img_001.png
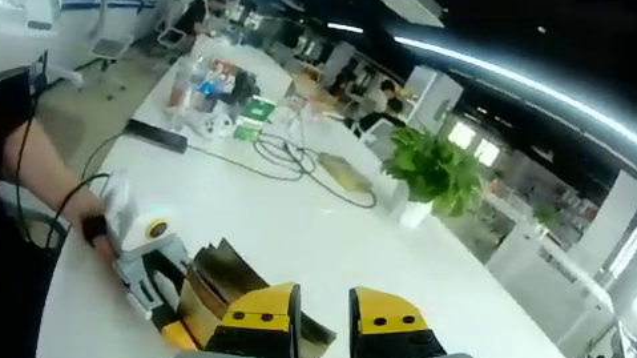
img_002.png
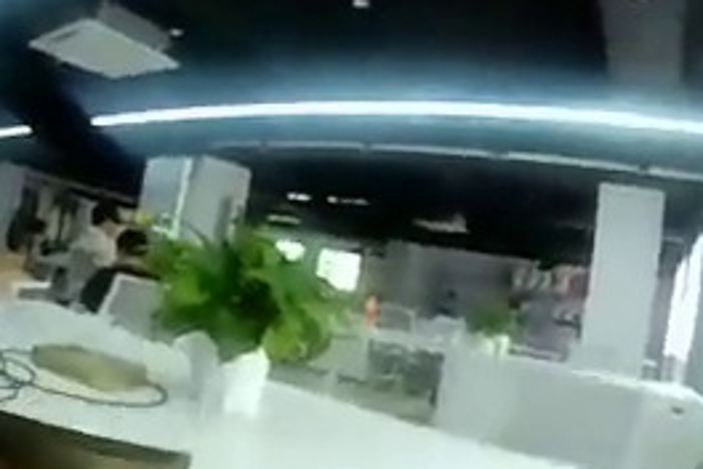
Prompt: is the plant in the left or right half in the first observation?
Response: right

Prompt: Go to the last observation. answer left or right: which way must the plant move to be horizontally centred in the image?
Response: right

